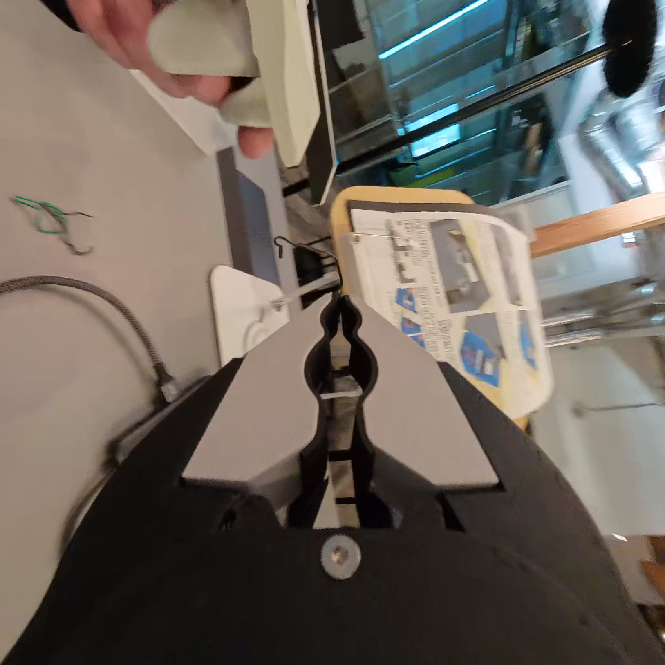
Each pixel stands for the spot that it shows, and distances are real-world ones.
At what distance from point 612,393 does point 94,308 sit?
15.920 ft

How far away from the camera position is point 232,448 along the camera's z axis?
0.07 metres

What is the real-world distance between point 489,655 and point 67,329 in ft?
0.98

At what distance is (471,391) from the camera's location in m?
0.09

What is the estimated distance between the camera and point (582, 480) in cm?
373.9

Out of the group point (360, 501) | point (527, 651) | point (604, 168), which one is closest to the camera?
point (527, 651)

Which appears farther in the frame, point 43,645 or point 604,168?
point 604,168

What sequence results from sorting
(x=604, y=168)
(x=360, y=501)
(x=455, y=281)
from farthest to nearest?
(x=604, y=168) → (x=360, y=501) → (x=455, y=281)

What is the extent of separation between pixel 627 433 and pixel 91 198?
4.97 meters

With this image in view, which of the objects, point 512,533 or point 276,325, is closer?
point 512,533

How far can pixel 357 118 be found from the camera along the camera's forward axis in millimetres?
4946

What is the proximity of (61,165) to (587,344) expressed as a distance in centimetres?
477.4

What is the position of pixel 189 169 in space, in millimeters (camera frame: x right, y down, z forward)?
(-176, -201, 408)

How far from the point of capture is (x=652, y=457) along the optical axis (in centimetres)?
350.8

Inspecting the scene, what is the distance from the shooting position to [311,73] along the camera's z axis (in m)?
0.12

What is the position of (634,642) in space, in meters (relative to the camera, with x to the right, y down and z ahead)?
(0.041, 0.042, 0.044)

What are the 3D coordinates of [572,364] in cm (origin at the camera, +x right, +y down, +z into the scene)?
(284.3, 37.7, 383.7)

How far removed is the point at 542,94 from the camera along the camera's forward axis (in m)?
3.69

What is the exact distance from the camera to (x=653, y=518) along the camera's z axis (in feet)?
11.39

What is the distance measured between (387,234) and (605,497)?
4840mm

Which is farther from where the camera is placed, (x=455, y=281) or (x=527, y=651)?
(x=455, y=281)

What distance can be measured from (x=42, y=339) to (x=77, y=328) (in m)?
0.02

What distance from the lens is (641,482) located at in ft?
11.59
